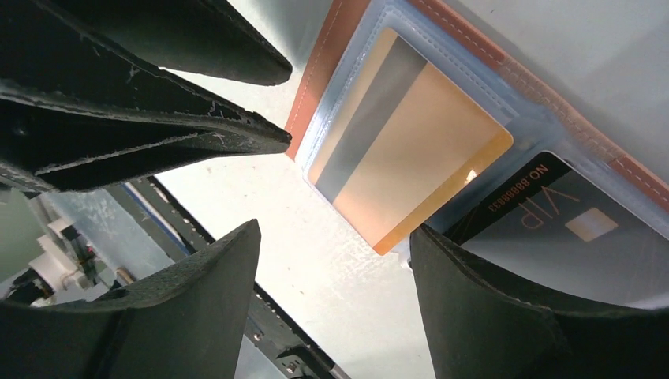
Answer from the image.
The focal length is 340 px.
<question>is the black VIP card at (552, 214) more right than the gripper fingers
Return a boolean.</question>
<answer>true</answer>
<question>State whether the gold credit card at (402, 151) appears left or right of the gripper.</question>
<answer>right</answer>
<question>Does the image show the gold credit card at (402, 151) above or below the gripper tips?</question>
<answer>above</answer>
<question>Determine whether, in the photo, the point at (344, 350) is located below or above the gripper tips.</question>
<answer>below</answer>
